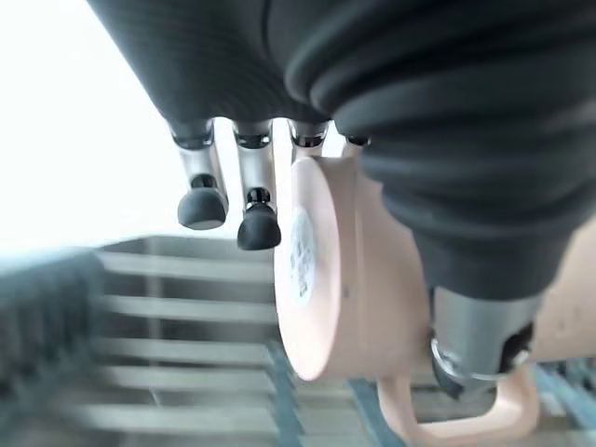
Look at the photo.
is the point at (259, 52) closer than 34 millimetres to the camera
Write 1 for yes and 0 for no.
Answer:
0
If you stretched a string from the point at (502, 125) straight to the point at (321, 365), how long would it be? In millimeters, please.
Answer:
92 millimetres
Of the point at (502, 125) and the point at (321, 365), which one is farther from the camera?
Answer:
The point at (321, 365)
What's the depth of the point at (515, 423) in this frame? In millimeters, please.
Answer:
109 millimetres
Estimate how far from the lens the point at (491, 426) is. In millimeters, please.
Answer:
110 millimetres
Estimate how far from the lens the point at (203, 172) is. In millimeters, please.
Answer:
123 millimetres
the depth at the point at (314, 134)? In millimeters, please.
Answer:
117 millimetres
Estimate how far the point at (314, 134) lies from the point at (259, 52) in the physical scene. In millimeters, please.
Answer:
52 millimetres
